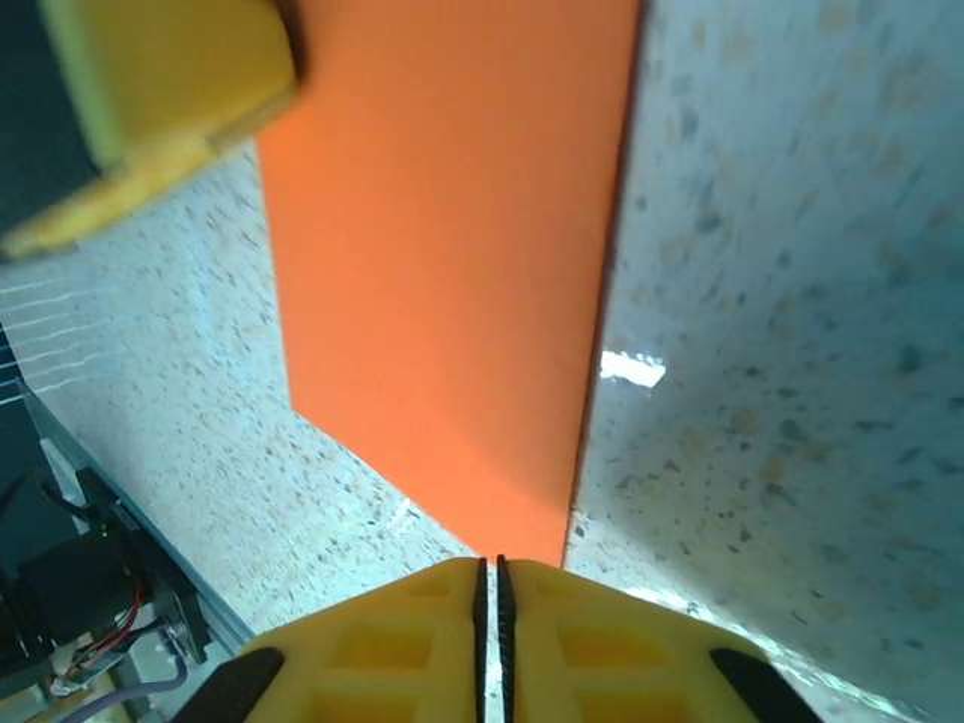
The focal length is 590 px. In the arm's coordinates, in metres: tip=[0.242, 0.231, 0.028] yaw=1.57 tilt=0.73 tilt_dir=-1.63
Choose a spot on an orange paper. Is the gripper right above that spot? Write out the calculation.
Orange paper: at (440, 166)
Going straight down, the gripper lands at: (568, 522)
Offset right in the picture ≈ -0.028 m
Offset up in the picture ≈ 0.061 m
Picture right, in the arm's axes = (cos(yaw), sin(yaw)) = (cos(1.57), sin(1.57)) = (0.001, 1.000)
Picture up, in the arm's axes = (-sin(yaw), cos(yaw)) = (-1.000, 0.001)
Move = offset right * picture right + offset up * picture up = -0.028 * (0.001, 1.000) + 0.061 * (-1.000, 0.001) = (-0.061, -0.028) m
New position = tip + move = (0.242, 0.231) + (-0.061, -0.028) = (0.181, 0.203) m
Length of the move = sqrt((-0.061)^2 + (-0.028)^2) = 0.067 m
Lined up (within 0.02 m)? 0.067 >= 0.02, so no
